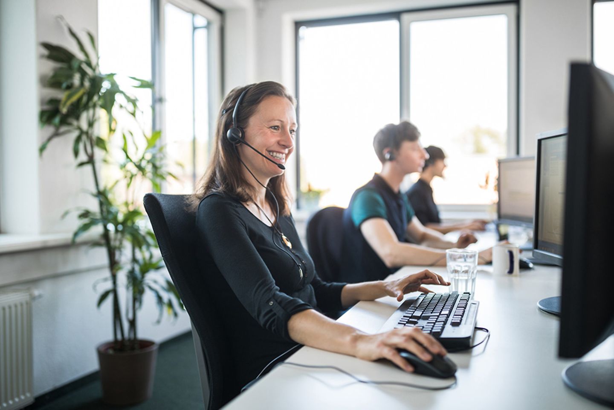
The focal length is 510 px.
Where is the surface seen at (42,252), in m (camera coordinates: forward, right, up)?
(2.27, -1.17, -0.21)

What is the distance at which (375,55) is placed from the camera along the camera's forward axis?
4.45 meters

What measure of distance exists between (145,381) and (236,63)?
8.96ft

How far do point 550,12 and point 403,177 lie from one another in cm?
226

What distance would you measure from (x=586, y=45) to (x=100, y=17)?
11.0ft

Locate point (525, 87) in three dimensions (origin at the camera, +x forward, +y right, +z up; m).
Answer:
(3.90, 1.67, 0.89)

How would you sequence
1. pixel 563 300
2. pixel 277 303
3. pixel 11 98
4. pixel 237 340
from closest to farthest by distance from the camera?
pixel 563 300 → pixel 277 303 → pixel 237 340 → pixel 11 98

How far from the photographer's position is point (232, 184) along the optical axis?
4.55 feet

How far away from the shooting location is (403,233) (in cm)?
259

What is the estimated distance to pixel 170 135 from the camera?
362 centimetres

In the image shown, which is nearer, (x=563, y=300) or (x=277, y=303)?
(x=563, y=300)

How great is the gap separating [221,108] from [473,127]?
3178 millimetres

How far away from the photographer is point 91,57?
2.62 metres

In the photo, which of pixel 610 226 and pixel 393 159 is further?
pixel 393 159

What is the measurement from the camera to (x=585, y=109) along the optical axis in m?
0.64

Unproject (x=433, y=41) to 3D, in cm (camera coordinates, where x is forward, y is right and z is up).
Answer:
(430, 106, 137)

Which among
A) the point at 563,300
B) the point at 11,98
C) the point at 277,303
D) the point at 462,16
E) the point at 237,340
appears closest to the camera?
the point at 563,300

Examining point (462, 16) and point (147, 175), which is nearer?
point (147, 175)

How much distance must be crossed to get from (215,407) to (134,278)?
4.57ft

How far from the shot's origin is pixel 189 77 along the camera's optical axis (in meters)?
3.90

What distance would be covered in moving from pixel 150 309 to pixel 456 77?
2.99 m

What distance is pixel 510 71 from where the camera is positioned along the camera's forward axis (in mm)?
4109

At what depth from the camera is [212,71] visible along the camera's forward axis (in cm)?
425
